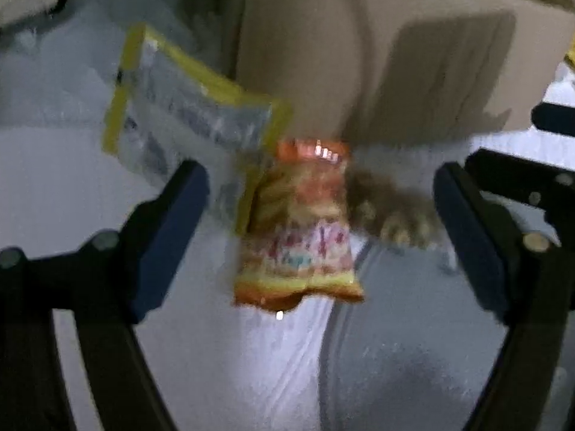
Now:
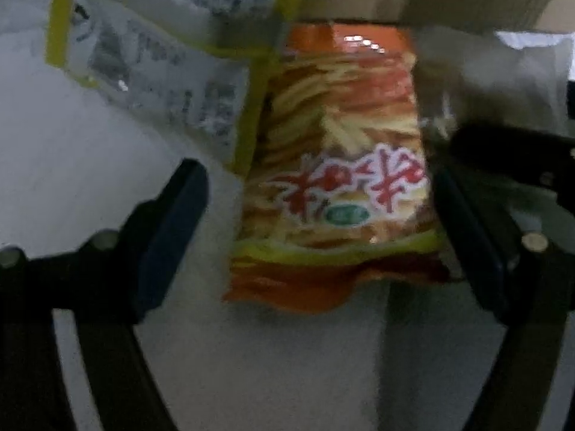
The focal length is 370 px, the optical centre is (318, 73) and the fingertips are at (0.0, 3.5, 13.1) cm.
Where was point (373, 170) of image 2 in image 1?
[315, 235]
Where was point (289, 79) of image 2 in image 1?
[269, 181]
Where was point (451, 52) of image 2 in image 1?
[380, 165]
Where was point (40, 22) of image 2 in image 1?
[95, 121]
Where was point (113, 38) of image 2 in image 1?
[158, 147]
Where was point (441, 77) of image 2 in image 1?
[368, 184]
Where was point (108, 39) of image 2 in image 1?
[153, 146]
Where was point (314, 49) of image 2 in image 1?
[285, 161]
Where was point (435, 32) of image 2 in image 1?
[370, 150]
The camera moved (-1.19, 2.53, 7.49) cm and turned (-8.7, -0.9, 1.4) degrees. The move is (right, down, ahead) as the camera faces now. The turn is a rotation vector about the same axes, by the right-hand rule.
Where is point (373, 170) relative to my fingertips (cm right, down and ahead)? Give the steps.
Match in image 1: (315, 235)
Lens distortion: small
Corrected for the turn = (315, 235) rotated by (8.7, 0.9, -1.4) degrees = (324, 172)
Disparity in x = 324 - 373 = -49 px
Pixels from centre = 324 - 318 = 6 px
Depth = (focal length · move right - pixels from centre · move ahead) / disparity = (370 · (-1.19) - 6 · 7.49) / (-49) = (-440.3 - 44.94) / (-49) = -485.24 / (-49) = 9.9 cm
Right of the camera = (x - centre x) · depth / focal length = (373 - 318) · 9.9 / 370 = 1.5 cm
Down from the camera = (y - centre y) · depth / focal length = (170 - 73) · 9.9 / 370 = 2.6 cm
Offset = (right, down, depth) - fingertips = (1.5, 2.6, 9.9) - (0.0, 3.5, 13.1) = (1.5, -0.9, -3.2) cm
Would the fingertips close on that exact spot? maybe
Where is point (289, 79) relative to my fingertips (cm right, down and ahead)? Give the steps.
Match in image 1: (269, 181)
Lens distortion: too large to triangulate
Estimated depth ≈ 11.5 cm
Right of the camera = (x - centre x) · depth / focal length = (289 - 318) · 11.5 / 370 = -0.9 cm
Down from the camera = (y - centre y) · depth / focal length = (79 - 73) · 11.5 / 370 = 0.2 cm
Offset = (right, down, depth) - fingertips = (-0.9, 0.2, 11.5) - (0.0, 3.5, 13.1) = (-0.9, -3.3, -1.6) cm
Would the fingertips close on that exact spot? no
